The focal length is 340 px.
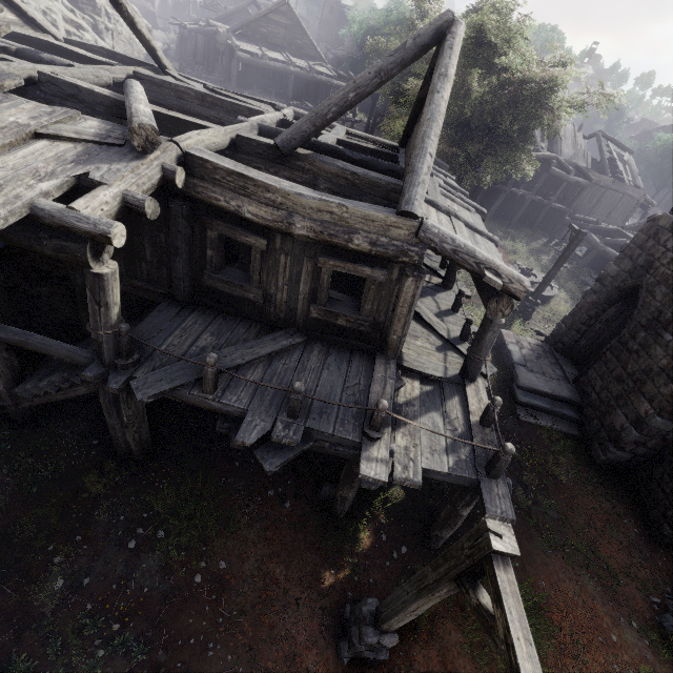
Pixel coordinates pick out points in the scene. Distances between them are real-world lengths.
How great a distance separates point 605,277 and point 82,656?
17.8 metres

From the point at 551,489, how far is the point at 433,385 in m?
6.02

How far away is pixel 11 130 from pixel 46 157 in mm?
678

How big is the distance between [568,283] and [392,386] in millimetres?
21920

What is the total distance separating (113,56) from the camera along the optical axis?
502 inches

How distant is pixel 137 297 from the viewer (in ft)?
25.3

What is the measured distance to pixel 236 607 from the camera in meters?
6.12

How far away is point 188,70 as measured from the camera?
2745cm

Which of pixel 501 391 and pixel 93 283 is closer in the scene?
pixel 93 283

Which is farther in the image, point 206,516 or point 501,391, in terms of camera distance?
point 501,391

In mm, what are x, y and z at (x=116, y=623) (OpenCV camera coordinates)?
(-3606, 4690, 5508)

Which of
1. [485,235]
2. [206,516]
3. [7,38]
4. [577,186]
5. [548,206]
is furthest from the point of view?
[577,186]

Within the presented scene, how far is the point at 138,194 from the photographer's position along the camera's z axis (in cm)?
488

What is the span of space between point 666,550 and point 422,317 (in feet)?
31.3

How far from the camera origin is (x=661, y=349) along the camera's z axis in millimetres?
9977

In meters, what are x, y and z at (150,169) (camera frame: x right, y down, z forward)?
(-2.96, -2.66, 5.37)

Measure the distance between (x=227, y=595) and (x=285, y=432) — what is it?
3.38 metres

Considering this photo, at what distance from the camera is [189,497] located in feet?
23.6

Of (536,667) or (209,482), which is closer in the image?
(536,667)

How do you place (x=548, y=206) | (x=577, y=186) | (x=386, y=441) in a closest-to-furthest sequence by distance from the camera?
(x=386, y=441) → (x=548, y=206) → (x=577, y=186)

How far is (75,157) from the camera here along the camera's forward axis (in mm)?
5020

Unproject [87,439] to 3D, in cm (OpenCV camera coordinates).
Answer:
(-553, 228, 748)

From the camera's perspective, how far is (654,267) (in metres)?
11.0
